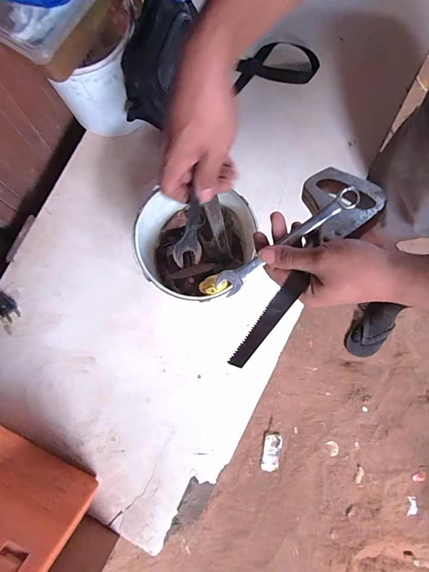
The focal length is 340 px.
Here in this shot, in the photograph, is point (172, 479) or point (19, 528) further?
point (172, 479)

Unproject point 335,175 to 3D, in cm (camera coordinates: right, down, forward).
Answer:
(16.4, -14.9, 45.8)

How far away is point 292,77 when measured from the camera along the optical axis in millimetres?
694

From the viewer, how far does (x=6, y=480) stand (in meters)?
0.503

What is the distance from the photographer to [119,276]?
0.663m

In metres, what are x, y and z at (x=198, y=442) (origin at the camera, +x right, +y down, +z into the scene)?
(-0.030, 0.290, 0.628)

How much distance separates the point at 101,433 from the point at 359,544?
98.5cm

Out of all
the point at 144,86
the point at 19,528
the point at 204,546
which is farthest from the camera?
the point at 204,546

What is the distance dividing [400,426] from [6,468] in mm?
1164

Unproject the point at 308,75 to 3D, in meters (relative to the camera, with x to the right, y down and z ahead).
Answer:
(0.193, -0.433, 0.698)

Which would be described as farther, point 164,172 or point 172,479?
point 172,479

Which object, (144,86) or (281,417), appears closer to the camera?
(144,86)

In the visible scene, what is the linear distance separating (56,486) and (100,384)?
0.560ft

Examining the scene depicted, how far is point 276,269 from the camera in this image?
0.364m

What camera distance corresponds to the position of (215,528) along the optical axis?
3.657 ft

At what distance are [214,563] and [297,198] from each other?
1.170m

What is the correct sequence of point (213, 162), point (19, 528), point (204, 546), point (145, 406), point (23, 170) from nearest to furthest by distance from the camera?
point (213, 162)
point (19, 528)
point (145, 406)
point (23, 170)
point (204, 546)

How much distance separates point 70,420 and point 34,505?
163 millimetres

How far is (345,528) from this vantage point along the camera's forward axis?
43.47 inches

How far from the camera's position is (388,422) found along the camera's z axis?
1.161 m

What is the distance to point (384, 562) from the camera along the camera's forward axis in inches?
42.44

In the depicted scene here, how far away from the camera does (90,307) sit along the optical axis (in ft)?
2.142

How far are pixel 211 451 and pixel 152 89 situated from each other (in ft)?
2.111
